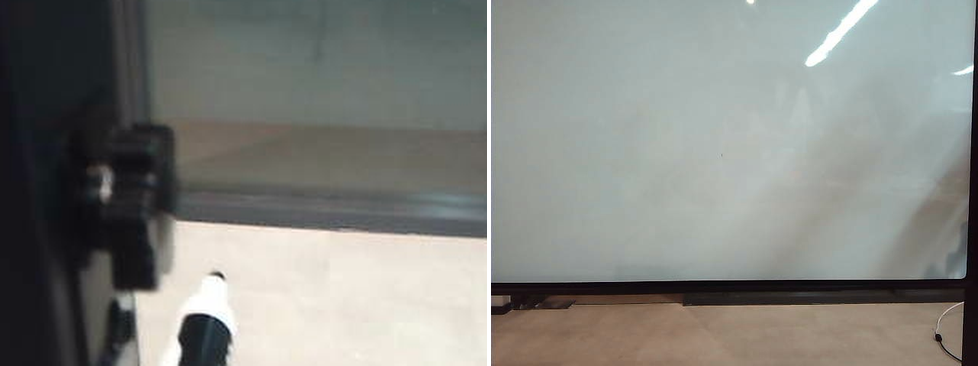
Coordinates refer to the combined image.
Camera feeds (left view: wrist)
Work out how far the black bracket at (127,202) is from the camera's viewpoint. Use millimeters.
90 millimeters.

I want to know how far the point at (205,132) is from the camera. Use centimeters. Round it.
Close to 188 centimeters.

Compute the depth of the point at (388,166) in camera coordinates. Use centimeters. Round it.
Maybe 188 centimeters.

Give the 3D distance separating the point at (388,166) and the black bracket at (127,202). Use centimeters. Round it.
Around 183 centimeters, point to point.

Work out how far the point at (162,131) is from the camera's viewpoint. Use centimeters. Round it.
It's 10 centimeters away.

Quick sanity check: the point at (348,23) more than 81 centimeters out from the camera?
yes

